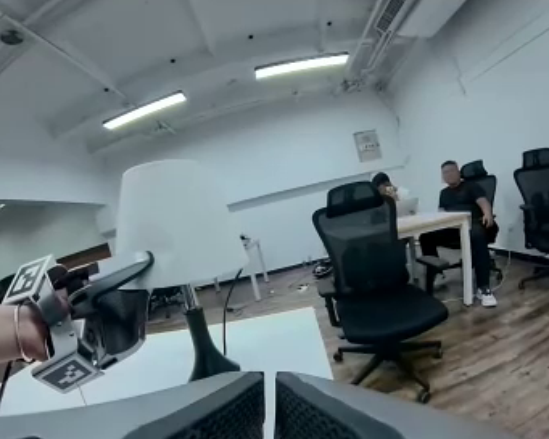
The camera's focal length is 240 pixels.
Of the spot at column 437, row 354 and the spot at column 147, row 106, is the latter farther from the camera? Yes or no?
yes

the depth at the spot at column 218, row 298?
3.6 m, roughly.

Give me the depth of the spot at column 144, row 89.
I'd estimate 3.2 m.

